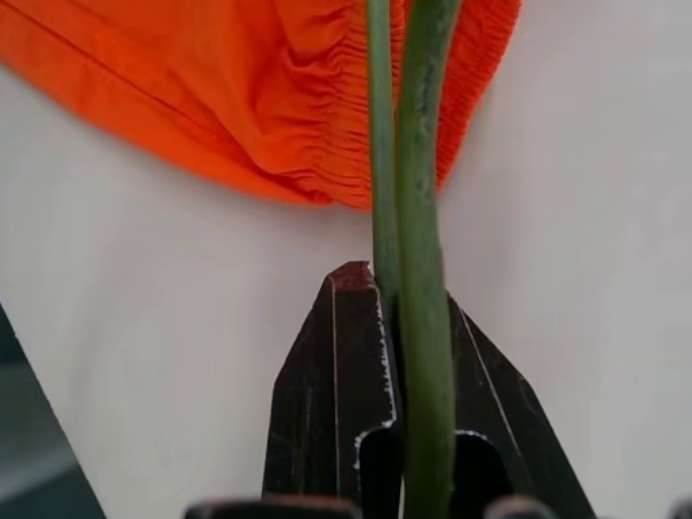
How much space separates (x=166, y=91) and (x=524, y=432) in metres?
0.162

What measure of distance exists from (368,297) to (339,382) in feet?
0.043

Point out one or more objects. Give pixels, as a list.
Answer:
- thin olive-grey wire [410,198]

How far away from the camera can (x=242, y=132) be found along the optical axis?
168 millimetres

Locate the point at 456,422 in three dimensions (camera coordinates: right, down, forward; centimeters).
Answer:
(1.3, 1.9, 6.2)

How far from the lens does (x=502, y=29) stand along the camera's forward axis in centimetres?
14.0

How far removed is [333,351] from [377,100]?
3.8 cm

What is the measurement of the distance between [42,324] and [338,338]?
0.166 meters

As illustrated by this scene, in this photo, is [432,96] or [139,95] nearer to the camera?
[432,96]

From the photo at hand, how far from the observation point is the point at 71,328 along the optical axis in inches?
7.64

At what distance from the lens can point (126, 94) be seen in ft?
0.594

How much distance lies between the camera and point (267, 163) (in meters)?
0.167

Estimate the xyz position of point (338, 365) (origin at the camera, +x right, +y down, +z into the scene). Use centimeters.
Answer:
(-0.1, 1.3, 6.5)

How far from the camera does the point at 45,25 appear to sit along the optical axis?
0.185 m

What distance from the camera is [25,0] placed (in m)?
0.186

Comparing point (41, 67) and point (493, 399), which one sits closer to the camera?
point (493, 399)

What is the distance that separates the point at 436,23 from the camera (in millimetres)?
61
